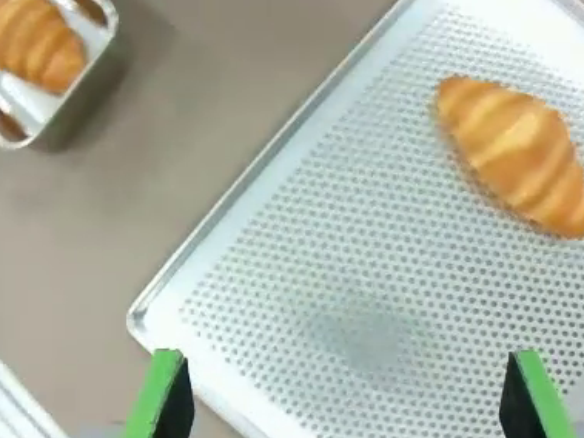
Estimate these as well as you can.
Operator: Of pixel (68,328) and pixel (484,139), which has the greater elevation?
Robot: Pixel (484,139) is higher.
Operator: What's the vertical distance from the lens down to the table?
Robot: The camera is at 0.389 metres.
